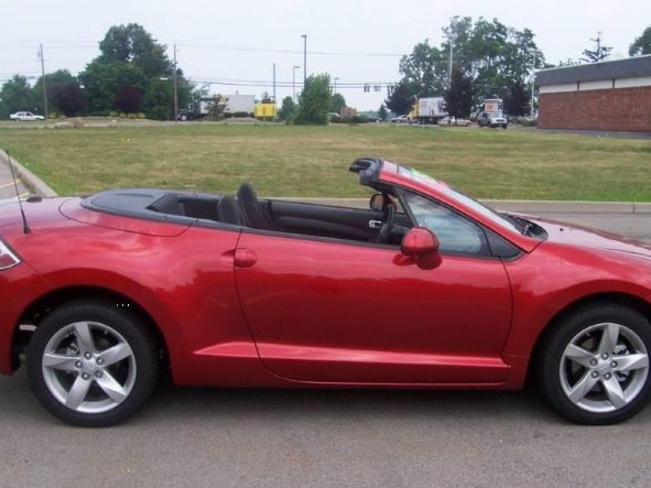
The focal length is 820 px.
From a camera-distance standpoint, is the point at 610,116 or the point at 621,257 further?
the point at 610,116

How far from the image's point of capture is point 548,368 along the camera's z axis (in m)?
4.38

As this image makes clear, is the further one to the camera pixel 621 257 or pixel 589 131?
pixel 589 131

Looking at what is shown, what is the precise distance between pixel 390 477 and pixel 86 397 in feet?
5.51

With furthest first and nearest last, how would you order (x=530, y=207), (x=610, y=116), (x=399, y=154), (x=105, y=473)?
(x=610, y=116) > (x=399, y=154) > (x=530, y=207) > (x=105, y=473)

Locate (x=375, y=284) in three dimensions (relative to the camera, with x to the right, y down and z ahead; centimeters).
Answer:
(26, 21, 430)

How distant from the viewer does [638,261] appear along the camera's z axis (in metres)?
4.53

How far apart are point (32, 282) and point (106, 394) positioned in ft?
2.30

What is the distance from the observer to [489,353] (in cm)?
440

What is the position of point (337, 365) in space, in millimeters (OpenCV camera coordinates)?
(64, 643, 4359)

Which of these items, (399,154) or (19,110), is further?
(19,110)

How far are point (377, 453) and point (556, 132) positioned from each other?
57109 mm

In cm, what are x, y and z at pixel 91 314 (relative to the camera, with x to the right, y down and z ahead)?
(-120, 36, 426)

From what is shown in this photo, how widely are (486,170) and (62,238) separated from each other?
17.2 m

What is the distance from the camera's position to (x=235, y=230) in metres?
4.43

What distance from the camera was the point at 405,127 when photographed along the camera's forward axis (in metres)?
77.7

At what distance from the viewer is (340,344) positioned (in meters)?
4.37

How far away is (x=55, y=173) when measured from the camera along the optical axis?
18.6 metres

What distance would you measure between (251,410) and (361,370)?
29.7 inches

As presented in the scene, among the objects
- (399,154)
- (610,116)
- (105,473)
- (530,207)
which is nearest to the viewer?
(105,473)

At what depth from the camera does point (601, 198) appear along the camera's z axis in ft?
48.6

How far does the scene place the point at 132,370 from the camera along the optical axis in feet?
14.2

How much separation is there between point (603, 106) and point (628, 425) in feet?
200
